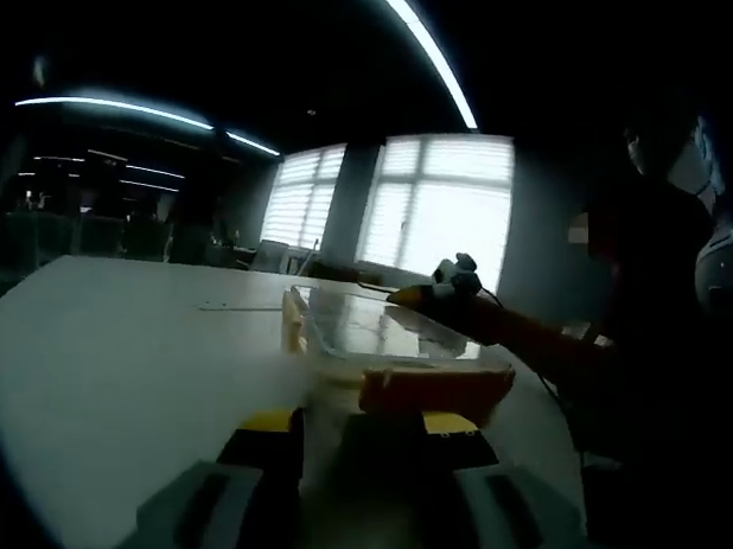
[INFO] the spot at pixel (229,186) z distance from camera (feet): 16.8
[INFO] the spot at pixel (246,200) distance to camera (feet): 16.5
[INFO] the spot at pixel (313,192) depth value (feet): 12.5
